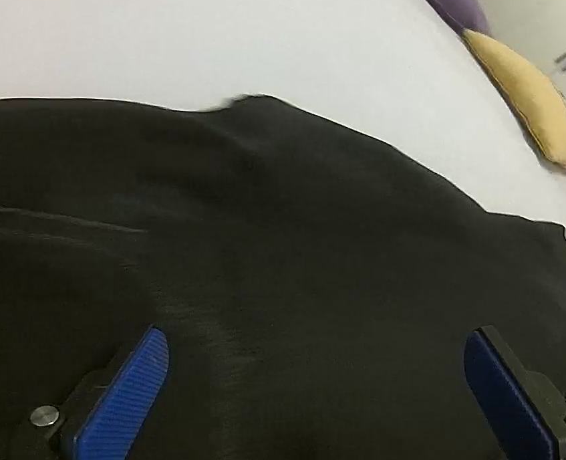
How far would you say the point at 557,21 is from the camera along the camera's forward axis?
2.562m

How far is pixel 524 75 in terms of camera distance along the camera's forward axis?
94.6 centimetres

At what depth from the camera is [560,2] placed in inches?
98.11

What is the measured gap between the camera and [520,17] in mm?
2755
